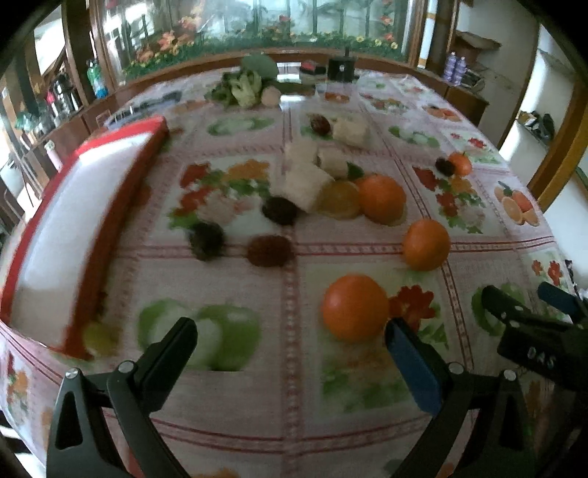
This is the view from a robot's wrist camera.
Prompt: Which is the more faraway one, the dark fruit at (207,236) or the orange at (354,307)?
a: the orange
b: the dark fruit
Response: b: the dark fruit

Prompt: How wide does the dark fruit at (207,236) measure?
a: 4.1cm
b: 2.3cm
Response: b: 2.3cm

